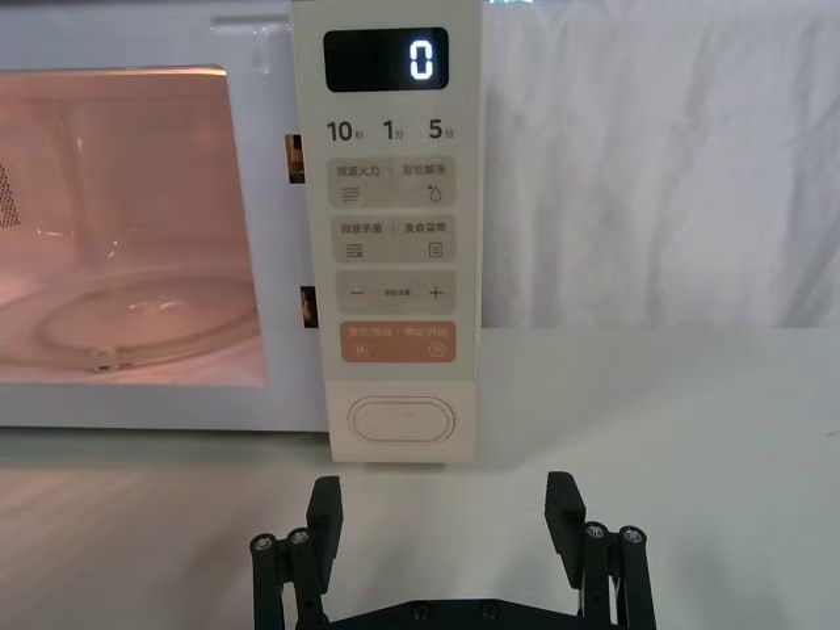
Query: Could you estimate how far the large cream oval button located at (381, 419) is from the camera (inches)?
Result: 11.1
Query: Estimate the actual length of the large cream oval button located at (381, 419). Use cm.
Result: 5.7
